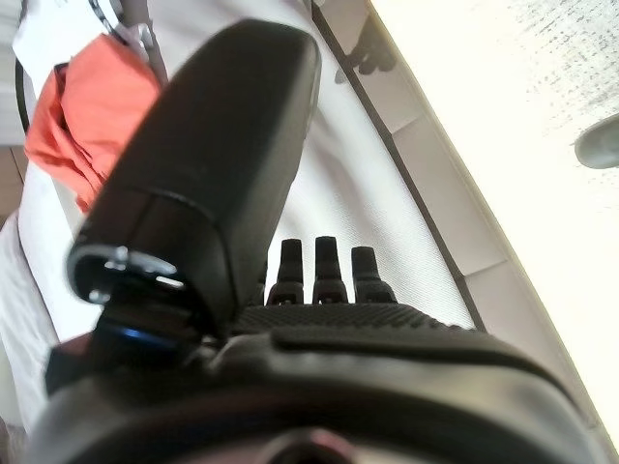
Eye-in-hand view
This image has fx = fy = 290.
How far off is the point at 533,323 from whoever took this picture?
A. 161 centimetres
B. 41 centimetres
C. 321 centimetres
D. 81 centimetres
B

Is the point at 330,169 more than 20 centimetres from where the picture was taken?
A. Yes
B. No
A

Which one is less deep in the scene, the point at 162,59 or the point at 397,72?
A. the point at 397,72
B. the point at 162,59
B

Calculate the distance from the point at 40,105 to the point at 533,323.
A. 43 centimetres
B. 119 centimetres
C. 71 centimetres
C

